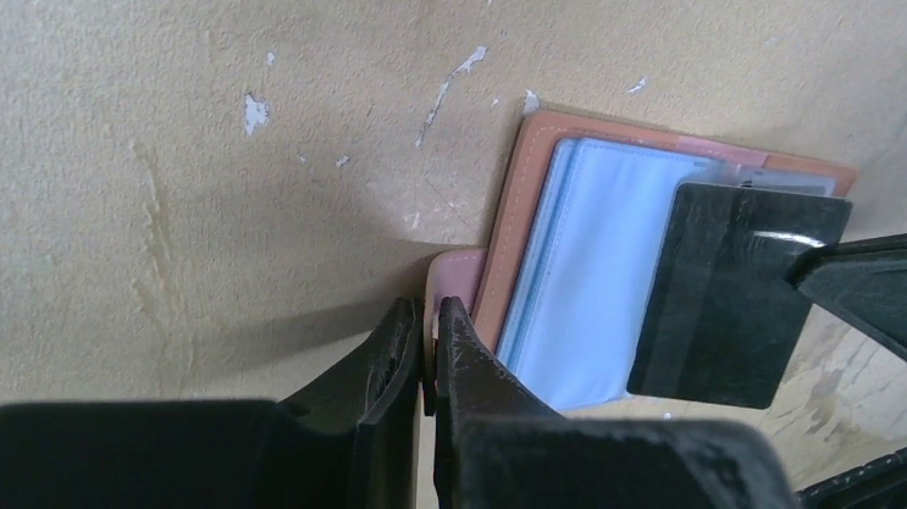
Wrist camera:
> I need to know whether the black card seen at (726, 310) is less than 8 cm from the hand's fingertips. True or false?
false
